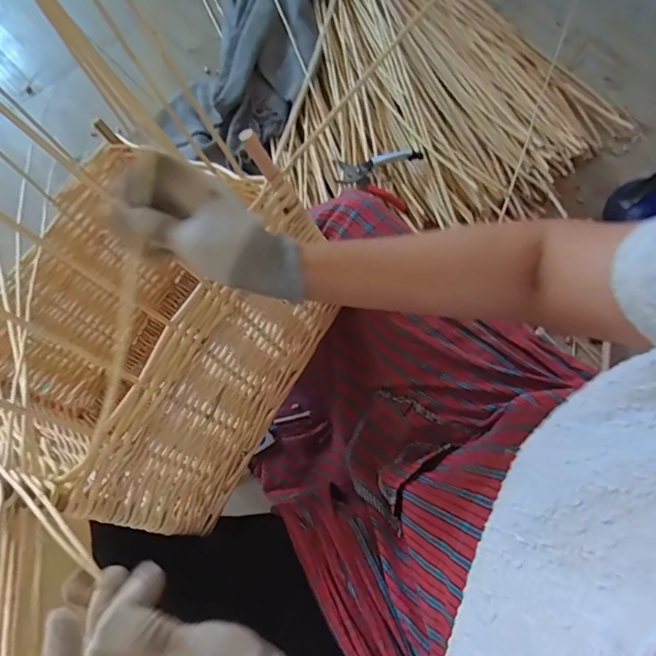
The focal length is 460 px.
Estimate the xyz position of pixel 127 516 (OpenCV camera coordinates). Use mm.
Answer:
(-200, 189, 462)

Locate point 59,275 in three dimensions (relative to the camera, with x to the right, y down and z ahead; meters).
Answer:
(-0.377, -0.074, 0.650)

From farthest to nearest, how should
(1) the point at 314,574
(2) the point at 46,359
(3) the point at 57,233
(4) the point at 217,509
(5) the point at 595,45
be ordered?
(5) the point at 595,45
(2) the point at 46,359
(3) the point at 57,233
(4) the point at 217,509
(1) the point at 314,574

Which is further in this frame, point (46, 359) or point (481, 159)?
point (481, 159)

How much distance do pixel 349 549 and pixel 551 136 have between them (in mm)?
948

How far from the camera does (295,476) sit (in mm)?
836

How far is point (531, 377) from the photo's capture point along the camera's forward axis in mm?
524

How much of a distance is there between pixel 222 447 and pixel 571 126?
0.993m

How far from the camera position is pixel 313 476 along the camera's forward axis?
32.17 inches

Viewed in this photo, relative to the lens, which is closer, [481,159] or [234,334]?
[234,334]

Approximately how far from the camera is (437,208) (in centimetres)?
96.4

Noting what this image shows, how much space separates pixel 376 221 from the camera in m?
0.577

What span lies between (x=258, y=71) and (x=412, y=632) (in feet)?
3.410

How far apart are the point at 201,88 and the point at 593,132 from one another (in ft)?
2.905

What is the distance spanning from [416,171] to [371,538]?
742 mm

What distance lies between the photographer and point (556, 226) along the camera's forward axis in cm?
35.2

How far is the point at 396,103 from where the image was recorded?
3.280 feet

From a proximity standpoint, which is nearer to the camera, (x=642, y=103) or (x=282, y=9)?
(x=282, y=9)

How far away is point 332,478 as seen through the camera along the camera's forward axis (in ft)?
2.668

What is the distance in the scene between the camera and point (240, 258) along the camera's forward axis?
36.3 centimetres

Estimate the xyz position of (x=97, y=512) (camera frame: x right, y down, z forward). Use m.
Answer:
(-0.218, 0.174, 0.437)

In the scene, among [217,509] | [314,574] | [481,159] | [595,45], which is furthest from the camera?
[595,45]

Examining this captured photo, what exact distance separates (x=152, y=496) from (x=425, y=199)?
76.6cm
